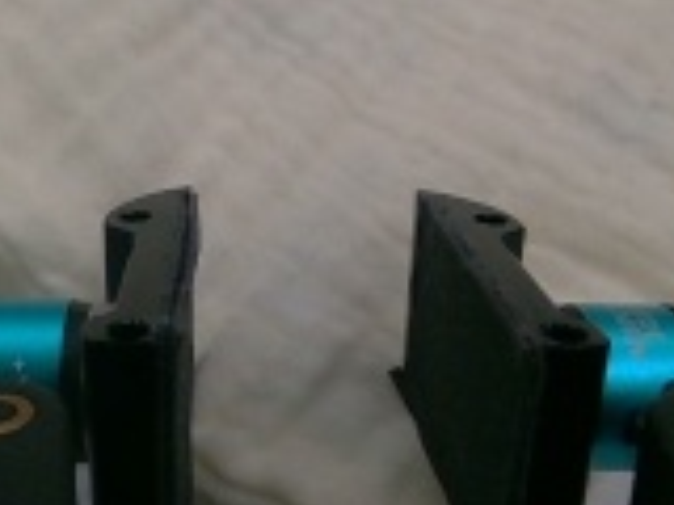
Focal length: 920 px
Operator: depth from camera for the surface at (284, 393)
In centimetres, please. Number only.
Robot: 9.4
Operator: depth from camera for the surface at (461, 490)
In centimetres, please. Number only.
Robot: 8.6
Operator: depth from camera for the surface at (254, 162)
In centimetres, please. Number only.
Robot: 11.6
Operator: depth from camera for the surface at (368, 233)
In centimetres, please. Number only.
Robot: 11.2
